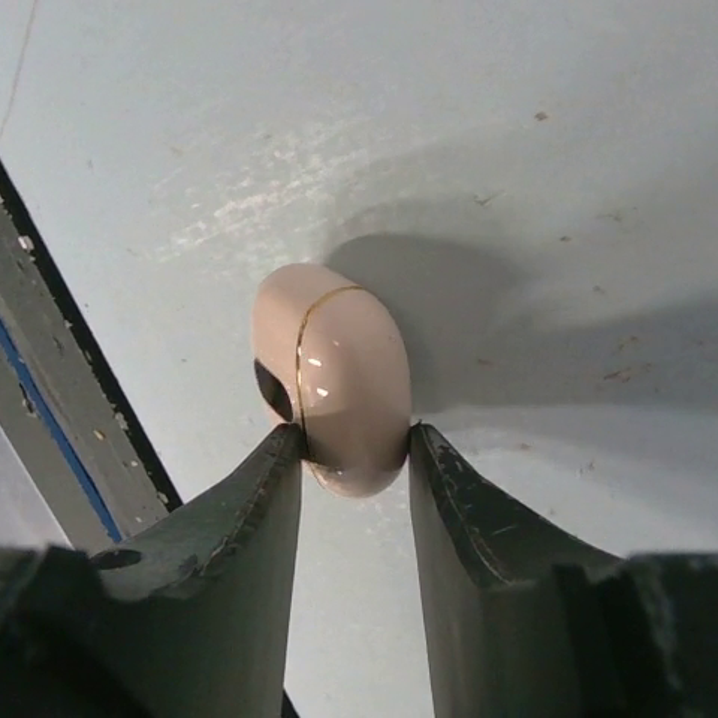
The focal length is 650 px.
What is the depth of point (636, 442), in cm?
12.9
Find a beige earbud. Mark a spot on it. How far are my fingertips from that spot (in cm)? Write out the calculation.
Where the fingertips would meet: pixel (356, 436), depth ≈ 14.9 cm
Beige earbud: pixel (332, 367), depth ≈ 12.7 cm
Ahead = object depth − fingertip depth = 12.7 − 14.9 = -2.2 cm
Right of the fingertips ≈ -0.5 cm
Down from the fingertips ≈ -1.6 cm
Distance = √(ahead² + right² + down²) = √((-2.2)² + (-0.5)² + (-1.6)²) = 2.8 cm
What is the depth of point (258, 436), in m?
0.208
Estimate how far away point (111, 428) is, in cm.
26.4
